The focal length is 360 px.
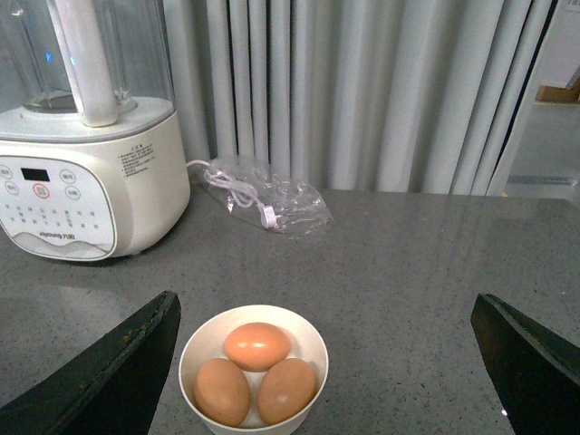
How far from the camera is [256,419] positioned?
0.283 m

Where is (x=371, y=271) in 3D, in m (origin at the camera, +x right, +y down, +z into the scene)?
(0.102, 0.063, 0.461)

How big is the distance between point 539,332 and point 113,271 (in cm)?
46.5

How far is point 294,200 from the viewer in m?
0.550

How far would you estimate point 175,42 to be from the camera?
53.9 centimetres

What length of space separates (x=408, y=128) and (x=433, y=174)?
0.373ft

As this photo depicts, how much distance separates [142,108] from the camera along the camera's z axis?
0.455m

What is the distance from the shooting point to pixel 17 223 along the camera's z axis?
41.8 cm

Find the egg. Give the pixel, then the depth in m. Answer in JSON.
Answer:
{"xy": [258, 344], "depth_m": 0.306}

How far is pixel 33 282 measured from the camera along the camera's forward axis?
17.00 inches

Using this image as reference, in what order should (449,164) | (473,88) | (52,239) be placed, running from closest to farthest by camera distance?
(52,239) → (473,88) → (449,164)

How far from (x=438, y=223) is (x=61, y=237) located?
1.719ft

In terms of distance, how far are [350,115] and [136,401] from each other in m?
0.581

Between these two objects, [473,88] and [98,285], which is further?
[473,88]

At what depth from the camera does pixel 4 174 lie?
38.6 cm

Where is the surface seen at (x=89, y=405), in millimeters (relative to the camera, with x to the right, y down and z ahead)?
(-37, 33, 65)

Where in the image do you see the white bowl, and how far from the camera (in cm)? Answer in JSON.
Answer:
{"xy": [186, 363], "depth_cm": 28.7}

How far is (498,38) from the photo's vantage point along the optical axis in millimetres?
517

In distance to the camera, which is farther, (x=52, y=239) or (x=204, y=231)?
(x=204, y=231)
